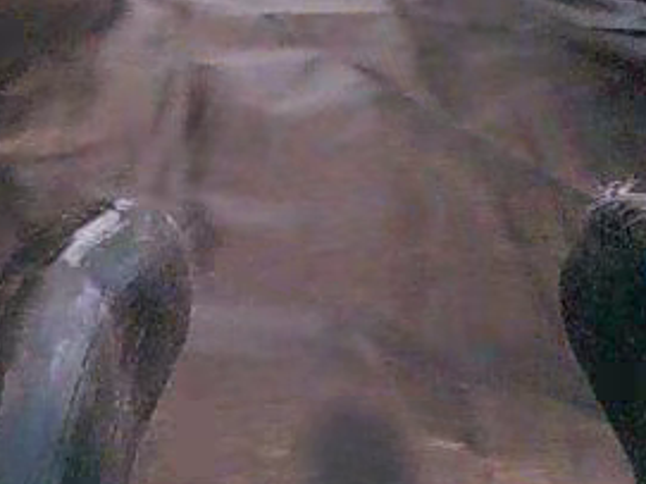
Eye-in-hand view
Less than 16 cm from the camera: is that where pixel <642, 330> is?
Yep

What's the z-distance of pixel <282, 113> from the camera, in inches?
Roughly 8.9 in

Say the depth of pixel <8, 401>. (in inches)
Roughly 2.6 in

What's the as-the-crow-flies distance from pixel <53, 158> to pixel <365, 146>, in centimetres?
Roughly 6.9 cm

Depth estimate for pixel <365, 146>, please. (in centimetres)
Roughly 21.9 cm

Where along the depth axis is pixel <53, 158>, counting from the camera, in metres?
Roughly 0.196 m

